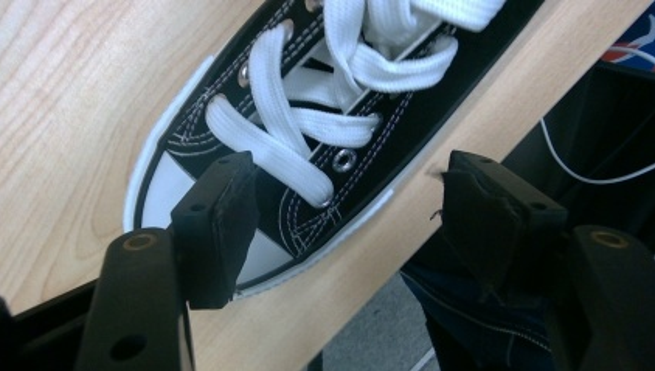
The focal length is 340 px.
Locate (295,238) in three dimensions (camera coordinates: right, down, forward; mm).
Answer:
(-16, 26, 169)

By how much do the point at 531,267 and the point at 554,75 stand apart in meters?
0.13

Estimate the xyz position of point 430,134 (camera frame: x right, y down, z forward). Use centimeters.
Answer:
(5.0, -2.5, 16.3)

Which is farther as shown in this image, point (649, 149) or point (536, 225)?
point (649, 149)

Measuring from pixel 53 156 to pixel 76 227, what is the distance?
35 millimetres

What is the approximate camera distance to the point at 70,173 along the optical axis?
0.16 m

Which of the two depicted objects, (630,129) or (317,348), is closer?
(317,348)

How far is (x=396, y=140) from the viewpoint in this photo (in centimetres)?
15.8

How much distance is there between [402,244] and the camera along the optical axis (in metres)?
0.18

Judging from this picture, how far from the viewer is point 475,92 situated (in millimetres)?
162

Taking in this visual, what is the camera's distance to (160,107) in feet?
0.50

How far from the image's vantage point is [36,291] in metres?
0.17

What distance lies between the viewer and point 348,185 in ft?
0.53

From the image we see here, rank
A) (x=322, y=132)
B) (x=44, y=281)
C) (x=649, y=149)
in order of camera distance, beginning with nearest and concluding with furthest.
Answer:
(x=322, y=132) < (x=44, y=281) < (x=649, y=149)

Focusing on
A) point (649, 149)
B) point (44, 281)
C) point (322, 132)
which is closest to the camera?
point (322, 132)

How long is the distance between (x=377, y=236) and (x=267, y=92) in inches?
3.59

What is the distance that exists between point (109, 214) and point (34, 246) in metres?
0.04

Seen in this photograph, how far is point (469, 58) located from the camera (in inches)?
5.83

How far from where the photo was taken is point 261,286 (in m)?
0.17

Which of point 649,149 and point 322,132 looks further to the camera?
point 649,149

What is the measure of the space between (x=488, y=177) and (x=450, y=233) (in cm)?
2.4

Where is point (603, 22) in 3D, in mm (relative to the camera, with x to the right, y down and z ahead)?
(130, -77, 158)
